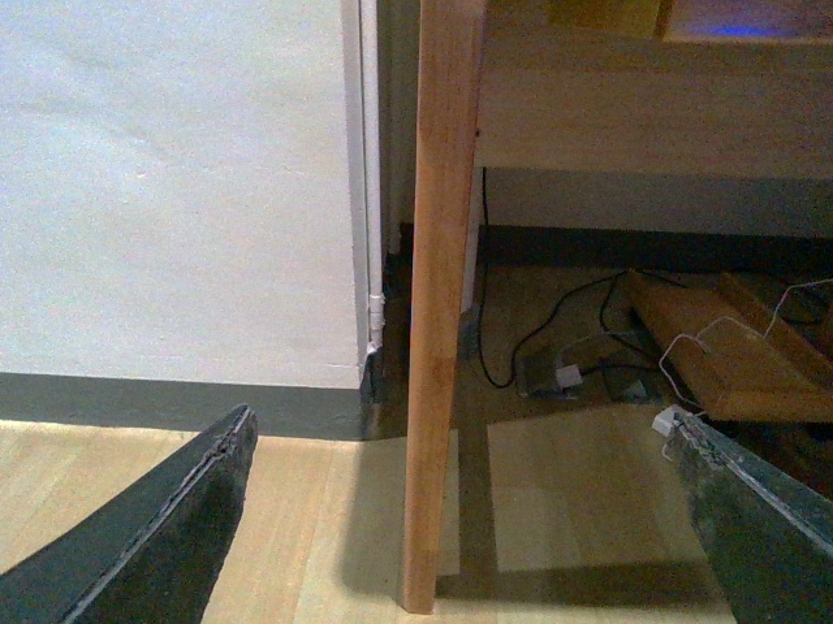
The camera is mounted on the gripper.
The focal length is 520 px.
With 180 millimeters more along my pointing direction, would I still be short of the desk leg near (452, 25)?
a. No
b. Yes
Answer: b. Yes
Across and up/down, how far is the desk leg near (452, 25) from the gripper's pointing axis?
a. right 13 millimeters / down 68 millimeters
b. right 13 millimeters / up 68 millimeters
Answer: b. right 13 millimeters / up 68 millimeters
